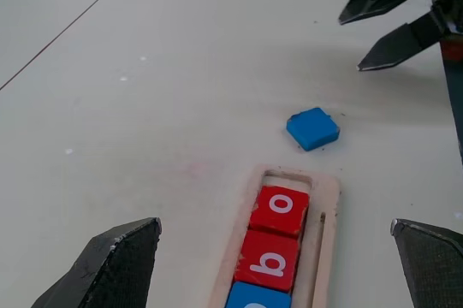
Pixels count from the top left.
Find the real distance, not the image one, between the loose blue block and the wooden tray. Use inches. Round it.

5 inches

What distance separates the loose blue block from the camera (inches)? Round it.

10 inches

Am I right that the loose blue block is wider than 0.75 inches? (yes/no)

yes

